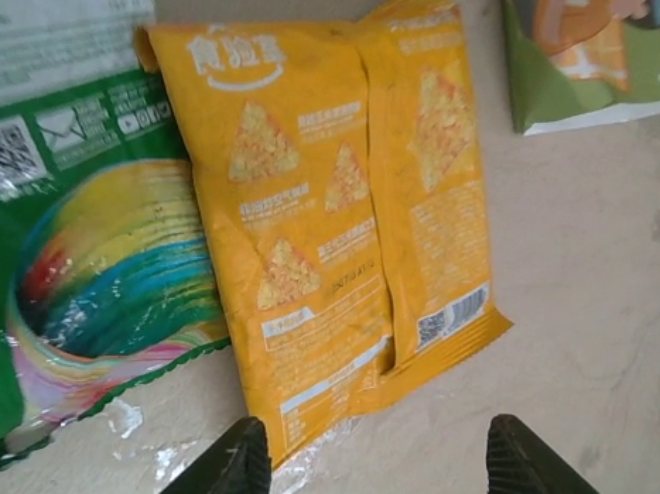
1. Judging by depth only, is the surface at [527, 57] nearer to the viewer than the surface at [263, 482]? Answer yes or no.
No.
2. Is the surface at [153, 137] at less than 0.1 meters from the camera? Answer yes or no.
No.
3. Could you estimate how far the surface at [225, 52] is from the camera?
Its depth is about 0.134 meters.
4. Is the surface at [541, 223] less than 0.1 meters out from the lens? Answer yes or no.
No.
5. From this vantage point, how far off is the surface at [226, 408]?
Roughly 0.178 meters from the viewpoint.
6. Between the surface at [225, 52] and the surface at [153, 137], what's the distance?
About 0.026 meters.
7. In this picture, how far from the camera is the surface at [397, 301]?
Roughly 0.189 meters from the viewpoint.
